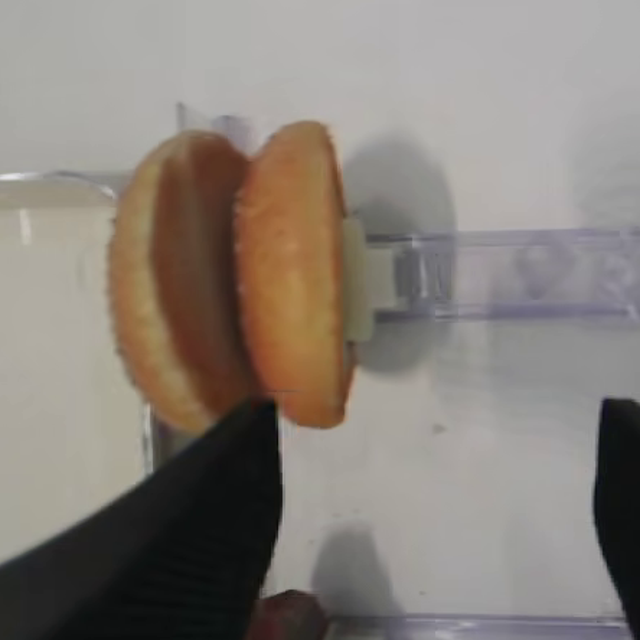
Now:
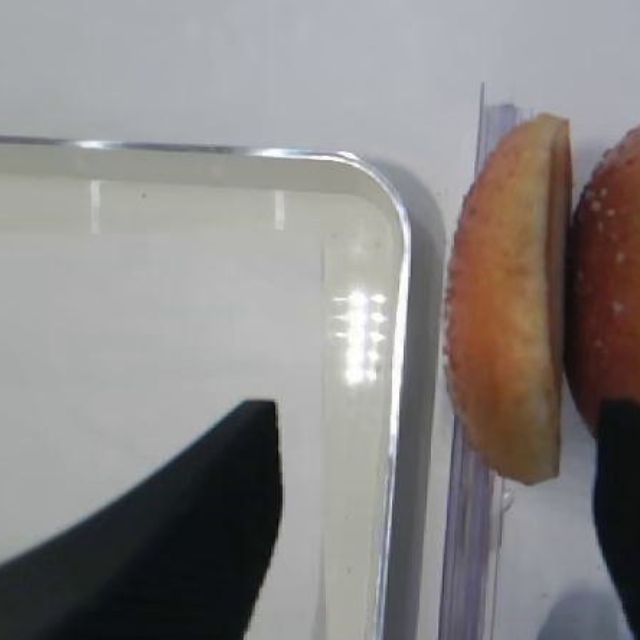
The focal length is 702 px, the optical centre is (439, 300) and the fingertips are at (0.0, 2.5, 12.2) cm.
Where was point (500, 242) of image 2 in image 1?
[120, 245]
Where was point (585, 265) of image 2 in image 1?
[233, 255]
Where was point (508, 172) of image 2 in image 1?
[132, 185]
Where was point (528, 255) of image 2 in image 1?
[136, 254]
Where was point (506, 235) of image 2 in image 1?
[124, 238]
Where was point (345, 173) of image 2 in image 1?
[78, 188]
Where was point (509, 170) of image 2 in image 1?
[133, 184]
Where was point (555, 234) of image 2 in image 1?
[186, 232]
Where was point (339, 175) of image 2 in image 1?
[73, 190]
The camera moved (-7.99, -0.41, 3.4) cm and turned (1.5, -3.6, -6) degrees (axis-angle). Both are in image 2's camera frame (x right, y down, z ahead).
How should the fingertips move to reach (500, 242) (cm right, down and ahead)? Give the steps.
Same point in image 1: (120, 245)
Lens distortion: small
With the camera's turn undone = (120, 245) rotated by (-1.5, 3.6, 6) degrees = (179, 235)
Disparity in x = 179 − 500 = -321 px
Pixels from centre = 179 − 439 = -260 px
Depth = (focal length × move right − pixels from centre × move ahead) / disparity = (702 × (-7.99) − (-260) × 3.4) / (-321) = (-5608.98 − (-884)) / (-321) = -4724.98 / (-321) = 14.7 cm
Right of the camera = (x − centre x) × depth / focal length = (500 − 439) × 14.7 / 702 = 1.3 cm
Down from the camera = (y − centre y) × depth / focal length = (242 − 300) × 14.7 / 702 = -1.2 cm
Offset = (right, down, depth) − fingertips = (1.3, -1.2, 14.7) − (0.0, 2.5, 12.2) = (1.3, -3.7, 2.5) cm
Between the fingers? no
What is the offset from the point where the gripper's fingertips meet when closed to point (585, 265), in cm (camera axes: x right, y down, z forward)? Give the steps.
Same point in image 1: (233, 255)
Lens distortion: small
With the camera's turn undone = (233, 255) rotated by (-1.5, 3.6, 6) degrees = (285, 255)
Disparity in x = 285 − 585 = -300 px
Pixels from centre = 285 − 439 = -154 px
Depth = (focal length × move right − pixels from centre × move ahead) / disparity = (702 × (-7.99) − (-154) × 3.4) / (-300) = (-5608.98 − (-523.6)) / (-300) = -5085.38 / (-300) = 17.0 cm
Right of the camera = (x − centre x) × depth / focal length = (585 − 439) × 17.0 / 702 = 3.5 cm
Down from the camera = (y − centre y) × depth / focal length = (265 − 300) × 17.0 / 702 = -0.8 cm
Offset = (right, down, depth) − fingertips = (3.5, -0.8, 17.0) − (0.0, 2.5, 12.2) = (3.5, -3.3, 4.8) cm
Between the fingers? no
